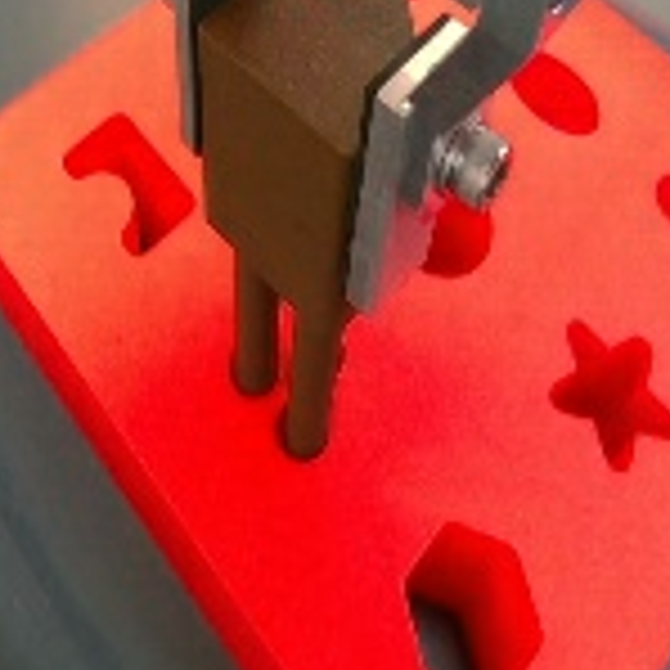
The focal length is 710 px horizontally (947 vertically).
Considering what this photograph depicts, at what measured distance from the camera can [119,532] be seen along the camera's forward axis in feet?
0.746

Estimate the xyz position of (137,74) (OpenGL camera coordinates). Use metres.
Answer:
(-0.070, 0.069, -0.242)

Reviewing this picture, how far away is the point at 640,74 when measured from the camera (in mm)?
279

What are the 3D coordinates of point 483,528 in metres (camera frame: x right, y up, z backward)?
(0.039, -0.039, -0.195)

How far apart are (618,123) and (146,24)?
0.174 m

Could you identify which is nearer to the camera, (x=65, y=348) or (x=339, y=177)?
(x=339, y=177)

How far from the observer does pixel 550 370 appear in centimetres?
21.9

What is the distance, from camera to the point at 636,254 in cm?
24.3

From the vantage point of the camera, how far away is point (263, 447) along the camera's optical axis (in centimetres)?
19.4

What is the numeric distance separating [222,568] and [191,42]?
0.098 m

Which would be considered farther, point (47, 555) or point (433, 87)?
point (47, 555)

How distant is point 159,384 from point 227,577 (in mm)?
46

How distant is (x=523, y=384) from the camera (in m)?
0.216

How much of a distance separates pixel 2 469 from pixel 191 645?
79 millimetres

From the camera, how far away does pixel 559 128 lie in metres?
0.288

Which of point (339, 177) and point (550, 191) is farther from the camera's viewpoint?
point (550, 191)

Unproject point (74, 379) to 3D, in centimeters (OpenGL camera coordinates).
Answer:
(-7.9, -1.0, -20.7)

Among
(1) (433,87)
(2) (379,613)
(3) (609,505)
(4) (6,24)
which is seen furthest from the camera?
(4) (6,24)

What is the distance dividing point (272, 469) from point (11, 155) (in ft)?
0.386

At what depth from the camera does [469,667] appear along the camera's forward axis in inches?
8.91

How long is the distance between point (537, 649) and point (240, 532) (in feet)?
0.258

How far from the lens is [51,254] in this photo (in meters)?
0.208

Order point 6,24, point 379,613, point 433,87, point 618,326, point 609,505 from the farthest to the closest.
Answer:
point 6,24 > point 618,326 > point 609,505 > point 379,613 > point 433,87
